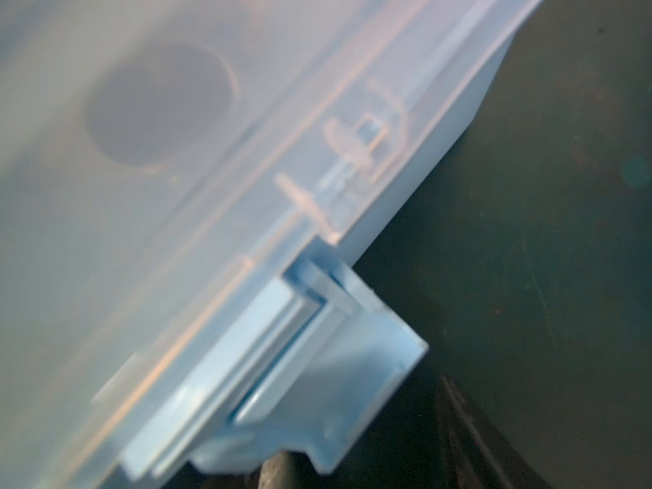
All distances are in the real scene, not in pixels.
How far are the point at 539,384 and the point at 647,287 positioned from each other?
0.056 m

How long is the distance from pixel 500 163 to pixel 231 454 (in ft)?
0.457

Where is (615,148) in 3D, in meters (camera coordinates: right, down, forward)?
(0.128, -0.040, 0.113)

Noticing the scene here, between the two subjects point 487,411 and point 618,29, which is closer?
point 487,411

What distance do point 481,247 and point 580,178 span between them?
5.3 centimetres

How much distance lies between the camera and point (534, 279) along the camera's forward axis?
105 millimetres

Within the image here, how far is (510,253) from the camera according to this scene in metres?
0.109

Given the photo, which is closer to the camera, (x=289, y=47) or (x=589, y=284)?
(x=289, y=47)

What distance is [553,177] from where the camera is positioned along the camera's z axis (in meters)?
0.114

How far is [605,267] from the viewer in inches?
4.00

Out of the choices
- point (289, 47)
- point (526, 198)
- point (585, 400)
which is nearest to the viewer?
point (289, 47)

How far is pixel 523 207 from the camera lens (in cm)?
11.3

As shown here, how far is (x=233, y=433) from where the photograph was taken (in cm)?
6.8

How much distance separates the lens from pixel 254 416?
0.077 m

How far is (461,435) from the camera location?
69 mm

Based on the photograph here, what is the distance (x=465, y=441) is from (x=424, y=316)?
0.045m

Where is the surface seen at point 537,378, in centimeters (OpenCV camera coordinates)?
(7.7, 4.5, 9.6)

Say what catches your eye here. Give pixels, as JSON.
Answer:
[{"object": "light-blue latch", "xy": [330, 372]}]
